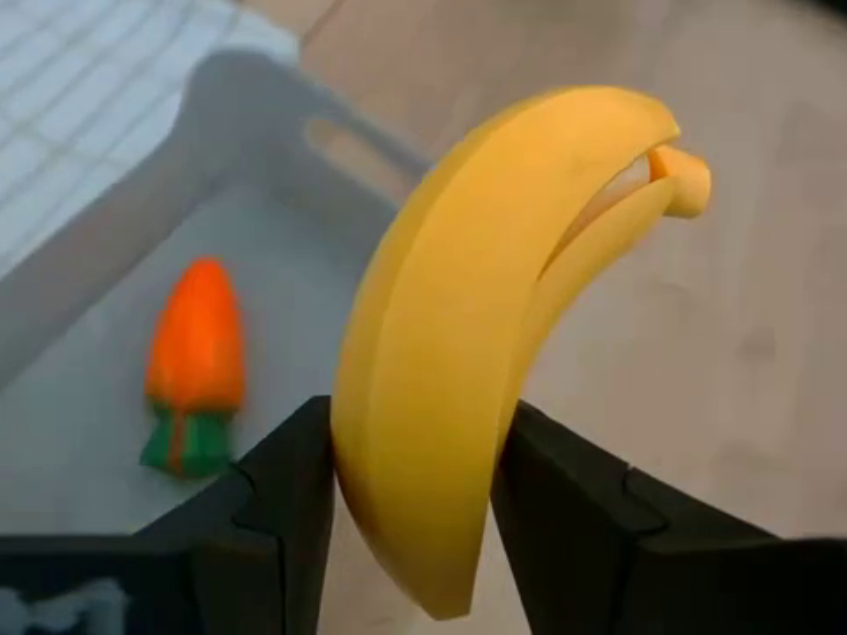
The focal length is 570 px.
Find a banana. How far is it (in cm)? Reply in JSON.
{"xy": [498, 244], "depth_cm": 8.1}
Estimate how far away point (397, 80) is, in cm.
33.4
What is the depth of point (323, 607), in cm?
22.0
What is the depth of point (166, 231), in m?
0.26
